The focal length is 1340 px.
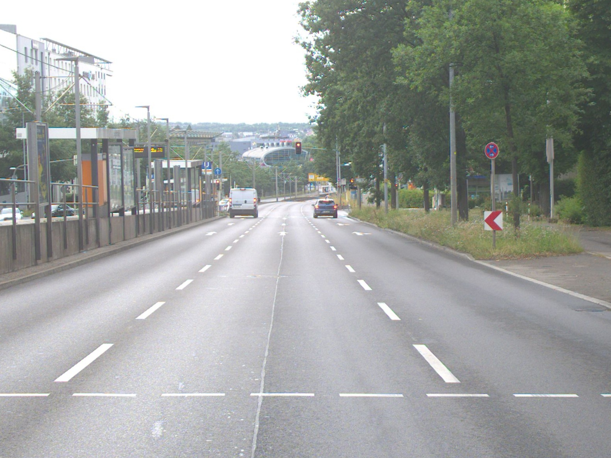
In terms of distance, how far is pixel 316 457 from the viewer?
8.15 m

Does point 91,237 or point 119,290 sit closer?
point 119,290

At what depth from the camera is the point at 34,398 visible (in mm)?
10492

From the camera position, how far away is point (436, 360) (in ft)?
42.7

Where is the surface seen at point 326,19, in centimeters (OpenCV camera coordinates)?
(75, -752, 4833)

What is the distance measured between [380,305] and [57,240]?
40.9 feet

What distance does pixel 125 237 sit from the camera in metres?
42.0

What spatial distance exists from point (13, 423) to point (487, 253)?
86.2ft

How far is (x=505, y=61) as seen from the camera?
3564cm

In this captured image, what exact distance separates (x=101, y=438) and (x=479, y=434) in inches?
99.6

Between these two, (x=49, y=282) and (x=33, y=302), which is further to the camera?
(x=49, y=282)

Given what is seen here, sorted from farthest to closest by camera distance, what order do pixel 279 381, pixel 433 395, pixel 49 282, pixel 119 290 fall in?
pixel 49 282 → pixel 119 290 → pixel 279 381 → pixel 433 395

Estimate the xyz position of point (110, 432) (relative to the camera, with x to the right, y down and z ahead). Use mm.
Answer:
(-1311, 1362, 9001)

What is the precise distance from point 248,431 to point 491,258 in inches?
1003

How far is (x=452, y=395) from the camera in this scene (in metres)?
10.8

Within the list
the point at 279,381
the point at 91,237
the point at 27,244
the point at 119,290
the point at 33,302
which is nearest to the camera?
the point at 279,381

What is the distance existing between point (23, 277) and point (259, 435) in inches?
655

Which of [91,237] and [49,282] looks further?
[91,237]

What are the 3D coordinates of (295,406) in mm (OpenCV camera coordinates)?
(-76, 1341, 10162)

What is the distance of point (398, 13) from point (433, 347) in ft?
103

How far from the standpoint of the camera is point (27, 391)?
35.9 ft

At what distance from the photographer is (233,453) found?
8.15 metres

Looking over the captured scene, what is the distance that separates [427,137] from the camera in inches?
1902
